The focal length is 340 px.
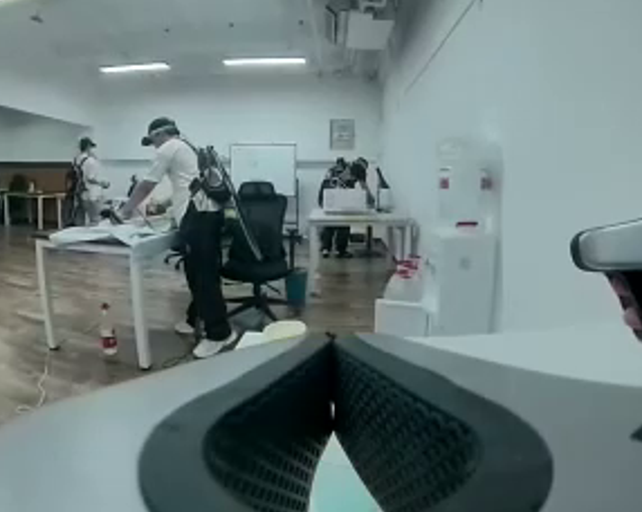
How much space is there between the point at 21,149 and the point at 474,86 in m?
6.160

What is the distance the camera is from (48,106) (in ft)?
12.653

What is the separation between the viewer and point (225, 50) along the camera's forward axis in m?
4.407

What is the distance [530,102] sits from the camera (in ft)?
3.670

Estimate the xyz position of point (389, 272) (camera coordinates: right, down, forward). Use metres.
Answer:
(0.777, 0.205, 3.884)

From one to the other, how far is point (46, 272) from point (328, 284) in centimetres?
246.2

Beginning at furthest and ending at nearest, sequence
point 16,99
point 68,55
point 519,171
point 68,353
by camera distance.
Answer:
point 68,55
point 16,99
point 68,353
point 519,171

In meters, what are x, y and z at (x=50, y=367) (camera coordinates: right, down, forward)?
(-1.562, 0.730, 1.725)

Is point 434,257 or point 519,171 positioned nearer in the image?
point 519,171

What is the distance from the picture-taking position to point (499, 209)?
1.477m

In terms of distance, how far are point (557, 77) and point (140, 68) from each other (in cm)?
529.5

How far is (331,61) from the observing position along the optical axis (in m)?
4.399

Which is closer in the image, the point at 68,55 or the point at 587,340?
the point at 587,340

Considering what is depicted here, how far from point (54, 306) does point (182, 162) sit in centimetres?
181.4

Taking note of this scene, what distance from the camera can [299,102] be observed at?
4.635 metres

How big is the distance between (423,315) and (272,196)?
160.6 cm

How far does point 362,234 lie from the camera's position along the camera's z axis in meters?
5.155

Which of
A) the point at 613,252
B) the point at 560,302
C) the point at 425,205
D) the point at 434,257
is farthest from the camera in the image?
the point at 425,205

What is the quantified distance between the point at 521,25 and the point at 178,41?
200.21 inches

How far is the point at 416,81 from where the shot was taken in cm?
279.7

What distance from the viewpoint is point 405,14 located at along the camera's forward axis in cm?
293.8

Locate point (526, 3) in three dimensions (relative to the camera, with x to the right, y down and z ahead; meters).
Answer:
(0.852, -0.978, 0.987)

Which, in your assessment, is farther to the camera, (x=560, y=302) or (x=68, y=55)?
(x=68, y=55)
